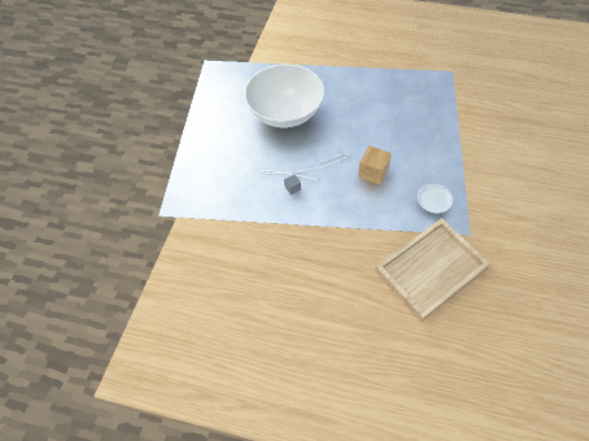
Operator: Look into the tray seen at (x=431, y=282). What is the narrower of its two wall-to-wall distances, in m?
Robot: about 0.095 m
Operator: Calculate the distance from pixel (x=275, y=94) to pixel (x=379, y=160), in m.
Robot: about 0.289 m
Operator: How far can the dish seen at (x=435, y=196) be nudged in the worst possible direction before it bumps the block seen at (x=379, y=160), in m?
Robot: about 0.069 m
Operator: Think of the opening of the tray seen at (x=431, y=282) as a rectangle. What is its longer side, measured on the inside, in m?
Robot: about 0.135 m
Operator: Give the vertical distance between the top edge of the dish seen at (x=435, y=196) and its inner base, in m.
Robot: about 0.008 m
